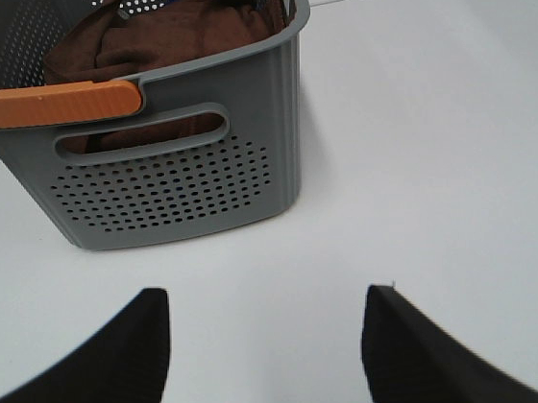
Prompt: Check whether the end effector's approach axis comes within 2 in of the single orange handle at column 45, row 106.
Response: No.

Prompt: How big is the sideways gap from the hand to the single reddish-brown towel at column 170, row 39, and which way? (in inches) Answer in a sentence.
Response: The left/right gap between the gripper fingers and the single reddish-brown towel at column 170, row 39 measures 3.2 in left.

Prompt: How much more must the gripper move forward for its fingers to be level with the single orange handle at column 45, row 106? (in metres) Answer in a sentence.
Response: Looking down the gripper's axis, the fingertips are behind the single orange handle at column 45, row 106 by 0.193 m.

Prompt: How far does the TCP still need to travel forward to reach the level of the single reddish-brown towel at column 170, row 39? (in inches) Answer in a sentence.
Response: The gripper's remaining advance to be level with the single reddish-brown towel at column 170, row 39 is 14.2 in.

